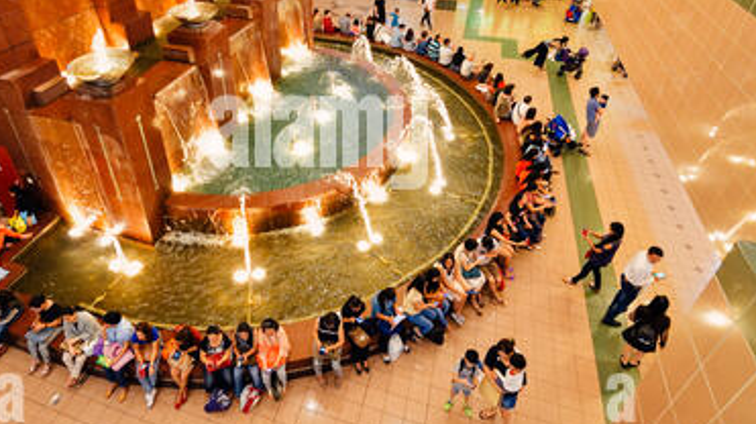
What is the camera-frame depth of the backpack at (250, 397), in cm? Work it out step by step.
Opposite edges: (249, 384), (249, 412)
Real span across the line of sight: about 29.3 cm
Span in pixels = 412 - 384 = 28 px
Focal length: about 480 px
Distance from the camera = focal length * real span / span in pixels = 480 * 29.3 / 28 = 502.3 cm
